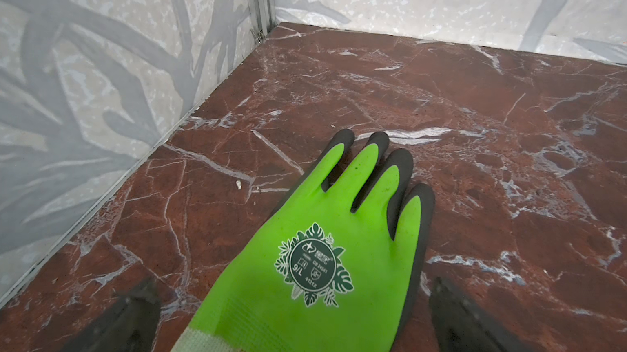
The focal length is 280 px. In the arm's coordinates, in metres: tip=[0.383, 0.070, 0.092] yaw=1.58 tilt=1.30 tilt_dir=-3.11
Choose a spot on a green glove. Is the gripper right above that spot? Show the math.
Green glove: pixel (327, 253)
Going straight down, the gripper lands at: (301, 350)
Gap right in the image ≈ 0.017 m
Gap up in the image ≈ 0.045 m
Image right, in the arm's axes = (cos(yaw), sin(yaw)) = (cos(1.58), sin(1.58)) = (-0.009, 1.000)
Image up, in the arm's axes = (-sin(yaw), cos(yaw)) = (-1.000, -0.009)
Move = gap right × image right + gap up × image up = 0.017 × (-0.009, 1.000) + 0.045 × (-1.000, -0.009) = (-0.045, 0.017) m
New position = tip + move = (0.383, 0.070) + (-0.045, 0.017) = (0.338, 0.087) m
Distance to move = √((-0.045)² + 0.017²) = 0.048 m
Lined up (within 0.02 m)? 0.048 ≥ 0.02, so no
